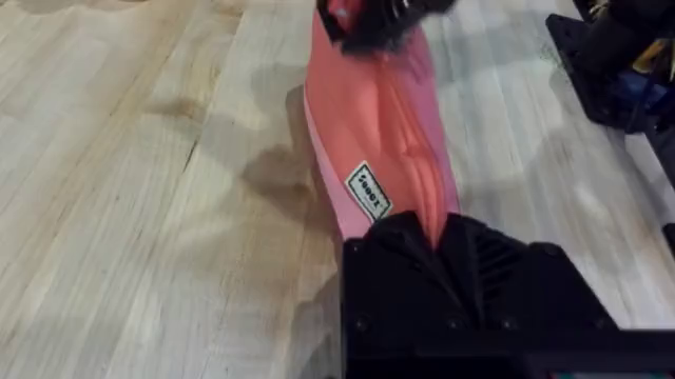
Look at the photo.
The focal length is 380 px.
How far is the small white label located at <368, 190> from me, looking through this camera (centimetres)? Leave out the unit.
19.5

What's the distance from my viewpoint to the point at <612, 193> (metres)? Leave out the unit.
0.359

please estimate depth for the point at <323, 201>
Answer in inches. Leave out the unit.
11.3

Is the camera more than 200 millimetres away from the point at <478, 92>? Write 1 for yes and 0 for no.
1

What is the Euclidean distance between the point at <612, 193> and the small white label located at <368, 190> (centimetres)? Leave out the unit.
29.2

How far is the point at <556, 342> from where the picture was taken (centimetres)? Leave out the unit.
8.9

